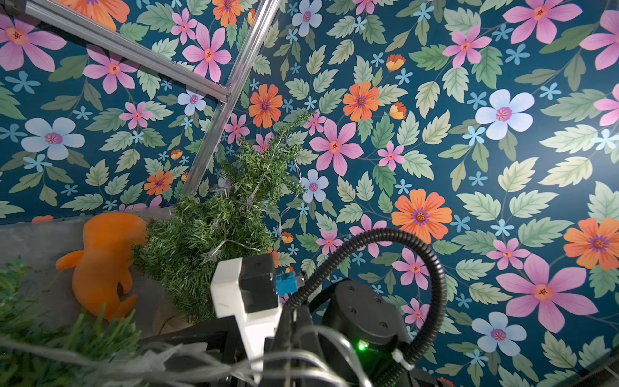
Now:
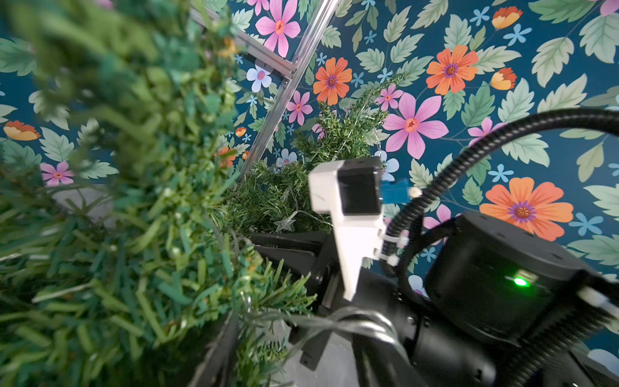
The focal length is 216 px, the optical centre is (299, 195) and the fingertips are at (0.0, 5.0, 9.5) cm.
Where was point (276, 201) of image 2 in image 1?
[202, 233]
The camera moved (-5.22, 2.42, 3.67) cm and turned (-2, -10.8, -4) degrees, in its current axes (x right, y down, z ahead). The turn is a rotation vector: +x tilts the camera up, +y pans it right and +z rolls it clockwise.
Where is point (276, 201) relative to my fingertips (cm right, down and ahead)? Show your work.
Same point in image 1: (202, 233)
Lens distortion: small
Without the rotation = (202, 233) rotated by (2, 10.8, 4) degrees = (246, 218)
Shift in x = 246 − 276 = -30 px
Pixels from centre = 246 − 299 = -53 px
Depth = (focal length × move right − pixels from centre × move ahead) ÷ shift = (216 × (-5.22) − (-53) × 3.67) ÷ (-30) = (-1127.52 − (-194.51)) ÷ (-30) = -933.01 ÷ (-30) = 31.1 cm
Right of the camera = (x − centre x) × depth ÷ focal length = (276 − 299) × 31.1 ÷ 216 = -3.3 cm
Down from the camera = (y − centre y) × depth ÷ focal length = (201 − 195) × 31.1 ÷ 216 = 0.9 cm
Offset = (right, down, depth) − fingertips = (-3.3, 0.9, 31.1) − (0.0, 5.0, 9.5) = (-3.3, -4.1, 21.6) cm
If I closed now, would that point be between the fingertips? no
